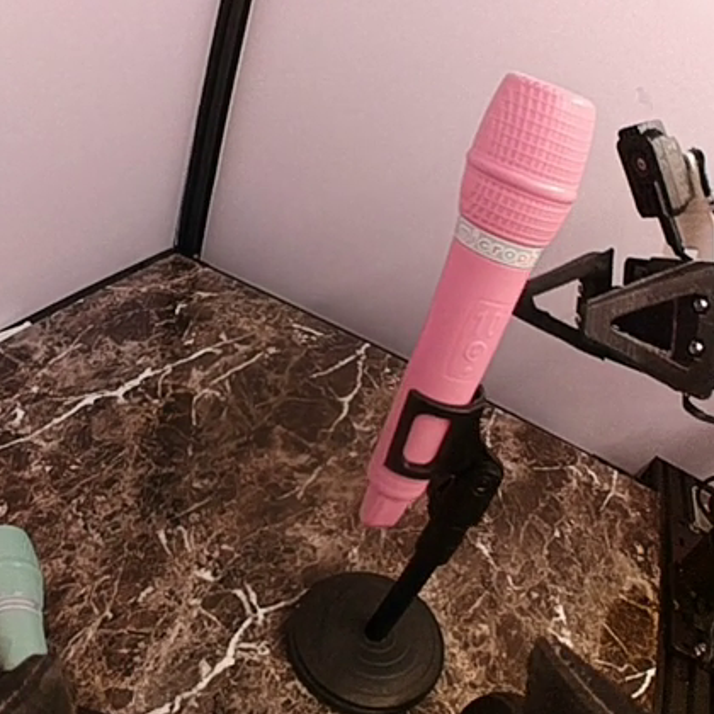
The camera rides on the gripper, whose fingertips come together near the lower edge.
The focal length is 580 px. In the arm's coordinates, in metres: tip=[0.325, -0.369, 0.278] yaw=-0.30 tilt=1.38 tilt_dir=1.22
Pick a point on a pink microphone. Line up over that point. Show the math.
Pink microphone: pixel (478, 293)
Spot straight below the gripper: below the picture
Offset right in the picture ≈ 0.071 m
Offset up in the picture ≈ 0.153 m
Picture right, in the arm's axes = (cos(yaw), sin(yaw)) = (cos(-0.30), sin(-0.30)) = (0.955, -0.296)
Picture up, in the arm's axes = (-sin(yaw), cos(yaw)) = (0.296, 0.955)
Move = offset right · picture right + offset up · picture up = 0.071 · (0.955, -0.296) + 0.153 · (0.296, 0.955) = (0.113, 0.125) m
Target = tip + move = (0.325, -0.369) + (0.113, 0.125) = (0.438, -0.244) m
Length of the move = √(0.113² + 0.125²) = 0.169 m
Lined up to begin with (within 0.02 m)? 0.169 ≥ 0.02, so no
